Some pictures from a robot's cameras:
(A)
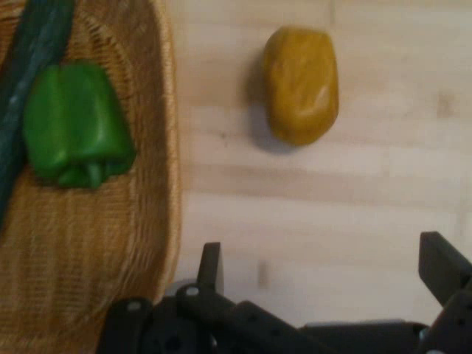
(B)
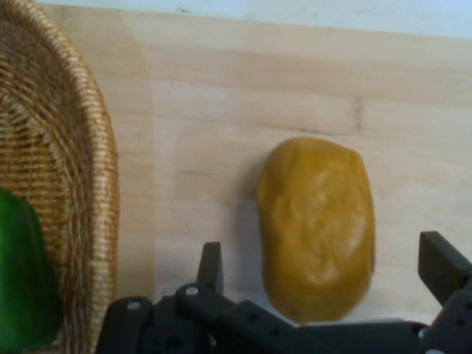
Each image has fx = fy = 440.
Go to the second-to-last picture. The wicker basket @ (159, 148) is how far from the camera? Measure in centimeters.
31.9 centimeters.
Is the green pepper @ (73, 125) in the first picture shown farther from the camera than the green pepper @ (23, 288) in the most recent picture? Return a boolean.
True
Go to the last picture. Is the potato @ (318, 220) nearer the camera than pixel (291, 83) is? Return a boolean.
True
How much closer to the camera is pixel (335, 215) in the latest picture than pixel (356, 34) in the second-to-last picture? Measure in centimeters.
16.8 centimeters.
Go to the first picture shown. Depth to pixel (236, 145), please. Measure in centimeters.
36.9 centimeters.
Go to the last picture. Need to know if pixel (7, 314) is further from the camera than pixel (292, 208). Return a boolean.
False
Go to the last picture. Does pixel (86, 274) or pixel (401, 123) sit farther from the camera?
Pixel (401, 123).
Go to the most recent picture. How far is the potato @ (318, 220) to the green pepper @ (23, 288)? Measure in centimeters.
13.5 centimeters.
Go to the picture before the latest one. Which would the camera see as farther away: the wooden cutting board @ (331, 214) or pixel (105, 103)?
The wooden cutting board @ (331, 214).
